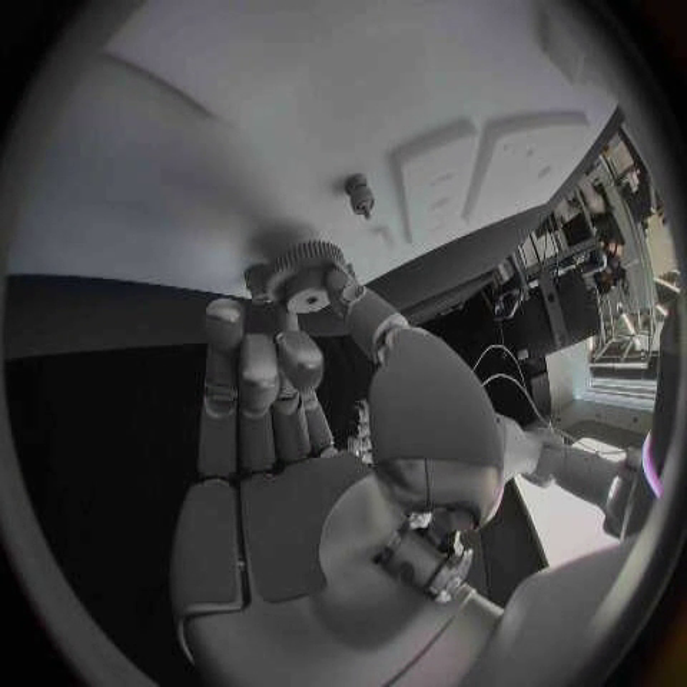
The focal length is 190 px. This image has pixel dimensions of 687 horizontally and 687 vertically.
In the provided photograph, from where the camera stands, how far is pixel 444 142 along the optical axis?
0.243ft

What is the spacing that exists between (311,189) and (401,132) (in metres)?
0.05

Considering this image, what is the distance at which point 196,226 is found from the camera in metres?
0.08

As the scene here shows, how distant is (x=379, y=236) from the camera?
167 millimetres

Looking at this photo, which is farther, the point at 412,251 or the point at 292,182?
the point at 412,251

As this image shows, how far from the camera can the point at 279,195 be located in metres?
0.09

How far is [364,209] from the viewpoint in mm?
98

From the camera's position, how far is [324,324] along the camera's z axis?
0.43 metres

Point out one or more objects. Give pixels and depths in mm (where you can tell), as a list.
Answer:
- small toothed gear [302,271]
- board [216,129]
- small peg [358,191]: 94 mm

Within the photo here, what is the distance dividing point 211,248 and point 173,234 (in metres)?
0.03

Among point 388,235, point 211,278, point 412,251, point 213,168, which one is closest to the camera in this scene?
point 213,168

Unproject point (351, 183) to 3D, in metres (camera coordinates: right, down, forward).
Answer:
(0.008, -0.073, 0.096)

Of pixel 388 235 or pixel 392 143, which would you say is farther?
pixel 388 235

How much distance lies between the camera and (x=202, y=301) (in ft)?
0.53

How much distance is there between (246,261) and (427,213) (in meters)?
0.15

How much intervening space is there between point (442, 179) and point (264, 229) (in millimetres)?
122

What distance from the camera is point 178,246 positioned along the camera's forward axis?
0.09 m

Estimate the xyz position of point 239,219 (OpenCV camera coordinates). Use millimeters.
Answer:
(-56, -56, 94)
